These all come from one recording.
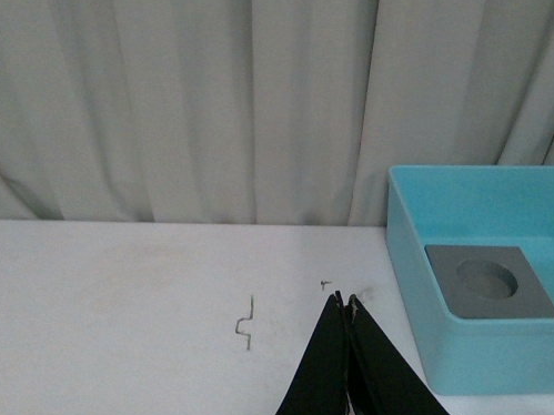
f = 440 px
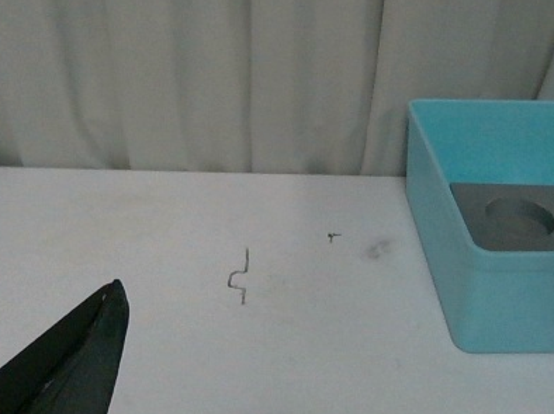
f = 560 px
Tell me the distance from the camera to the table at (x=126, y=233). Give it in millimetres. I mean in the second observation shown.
I'd estimate 538 mm.
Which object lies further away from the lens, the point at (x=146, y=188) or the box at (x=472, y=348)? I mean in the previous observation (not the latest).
The point at (x=146, y=188) is further.
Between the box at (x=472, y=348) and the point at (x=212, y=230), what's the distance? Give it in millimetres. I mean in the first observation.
~347 mm
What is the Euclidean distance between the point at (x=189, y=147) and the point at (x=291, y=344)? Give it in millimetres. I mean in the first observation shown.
244 mm
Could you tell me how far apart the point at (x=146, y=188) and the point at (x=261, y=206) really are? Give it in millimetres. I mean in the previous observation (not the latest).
~146 mm
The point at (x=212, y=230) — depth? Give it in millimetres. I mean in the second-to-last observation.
Depth: 578 mm.
